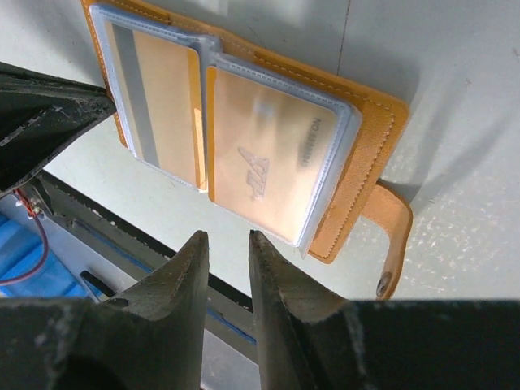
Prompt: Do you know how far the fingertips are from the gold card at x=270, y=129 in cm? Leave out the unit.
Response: 4.8

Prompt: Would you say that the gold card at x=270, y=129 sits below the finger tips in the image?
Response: no

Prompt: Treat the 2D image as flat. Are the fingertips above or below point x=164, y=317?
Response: above

